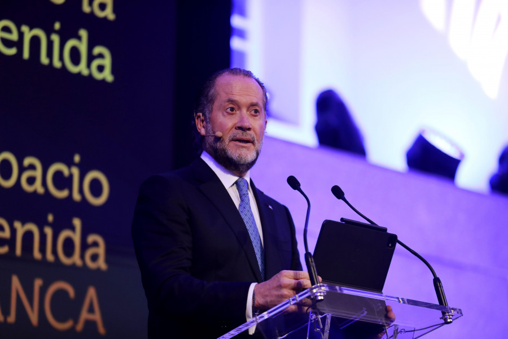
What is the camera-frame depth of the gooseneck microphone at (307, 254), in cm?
639.5
